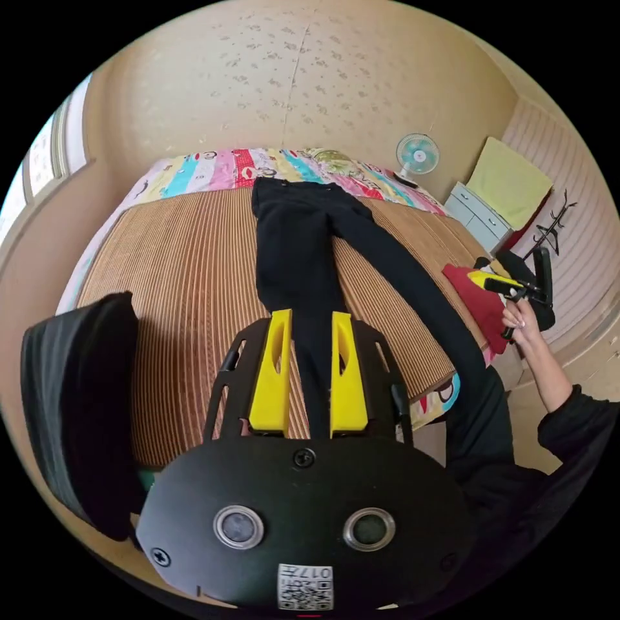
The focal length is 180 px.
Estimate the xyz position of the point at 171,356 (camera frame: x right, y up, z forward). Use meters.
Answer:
(-0.279, -0.077, 0.290)

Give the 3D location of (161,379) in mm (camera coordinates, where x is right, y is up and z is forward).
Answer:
(-290, -118, 263)

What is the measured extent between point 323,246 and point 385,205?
0.72 meters

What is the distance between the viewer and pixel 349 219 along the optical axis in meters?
0.57

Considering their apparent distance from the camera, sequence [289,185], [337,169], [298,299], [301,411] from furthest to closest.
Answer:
[337,169] > [289,185] > [298,299] > [301,411]

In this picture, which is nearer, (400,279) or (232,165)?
(400,279)

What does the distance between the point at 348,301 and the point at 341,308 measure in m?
0.04

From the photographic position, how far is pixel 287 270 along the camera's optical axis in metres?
0.43

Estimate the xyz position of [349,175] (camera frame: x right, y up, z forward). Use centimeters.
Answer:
(26.1, 102.1, 106.6)

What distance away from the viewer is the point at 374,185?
1.08 metres

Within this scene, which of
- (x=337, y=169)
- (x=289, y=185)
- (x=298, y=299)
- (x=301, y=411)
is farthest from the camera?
(x=337, y=169)

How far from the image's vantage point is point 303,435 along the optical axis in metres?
0.28

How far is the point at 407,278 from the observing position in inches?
19.61

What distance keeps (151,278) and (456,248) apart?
4.662 ft

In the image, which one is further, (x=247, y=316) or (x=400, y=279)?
(x=400, y=279)

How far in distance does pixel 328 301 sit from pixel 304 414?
249mm

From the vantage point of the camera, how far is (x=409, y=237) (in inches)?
29.50

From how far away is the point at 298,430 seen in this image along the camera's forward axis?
0.28 metres

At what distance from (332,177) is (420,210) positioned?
654mm

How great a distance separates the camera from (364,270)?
0.53 meters

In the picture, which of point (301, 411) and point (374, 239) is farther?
point (374, 239)

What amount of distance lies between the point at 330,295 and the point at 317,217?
0.31 m

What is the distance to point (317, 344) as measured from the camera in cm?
36.1
